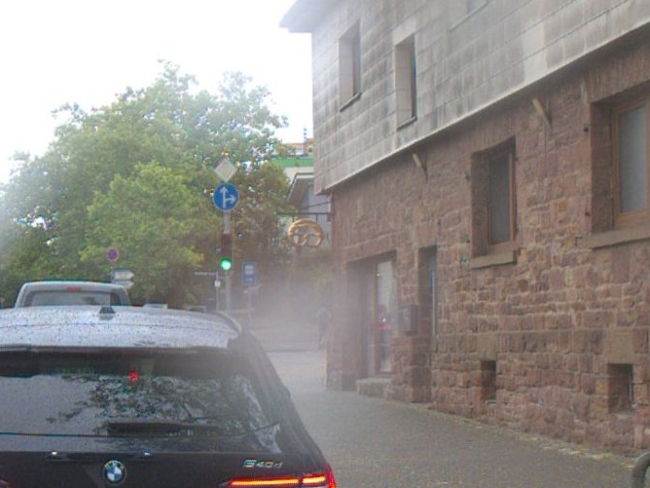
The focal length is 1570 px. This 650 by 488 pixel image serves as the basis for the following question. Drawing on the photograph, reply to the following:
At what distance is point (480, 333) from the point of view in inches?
745

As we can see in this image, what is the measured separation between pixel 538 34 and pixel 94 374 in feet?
38.8

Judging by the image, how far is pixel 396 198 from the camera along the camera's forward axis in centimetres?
2332

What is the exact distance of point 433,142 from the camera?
21.4m

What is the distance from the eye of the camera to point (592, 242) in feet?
51.6

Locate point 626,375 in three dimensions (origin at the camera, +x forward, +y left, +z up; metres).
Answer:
(15.05, -2.77, -1.17)

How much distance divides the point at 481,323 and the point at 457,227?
4.78 ft

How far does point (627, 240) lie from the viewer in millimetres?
14903

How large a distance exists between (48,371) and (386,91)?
17.6 meters

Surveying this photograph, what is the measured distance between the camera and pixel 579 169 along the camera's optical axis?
52.9 ft

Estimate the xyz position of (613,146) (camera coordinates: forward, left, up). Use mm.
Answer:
(15711, -2752, 885)

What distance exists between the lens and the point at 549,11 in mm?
16283

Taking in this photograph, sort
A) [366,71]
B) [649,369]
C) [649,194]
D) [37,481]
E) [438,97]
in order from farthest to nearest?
1. [366,71]
2. [438,97]
3. [649,194]
4. [649,369]
5. [37,481]

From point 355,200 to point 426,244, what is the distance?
164 inches

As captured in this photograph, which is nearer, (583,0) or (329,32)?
(583,0)

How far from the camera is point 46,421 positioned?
536cm

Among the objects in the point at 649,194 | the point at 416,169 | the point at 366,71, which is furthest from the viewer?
the point at 366,71

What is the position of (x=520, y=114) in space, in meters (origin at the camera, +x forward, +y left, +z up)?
(17.92, -2.14, 1.36)

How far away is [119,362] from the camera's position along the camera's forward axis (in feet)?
17.7

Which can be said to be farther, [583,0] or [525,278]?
[525,278]

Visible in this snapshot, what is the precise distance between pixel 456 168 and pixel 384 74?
278 cm

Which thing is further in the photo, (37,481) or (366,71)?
(366,71)

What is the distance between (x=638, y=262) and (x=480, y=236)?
16.2 ft
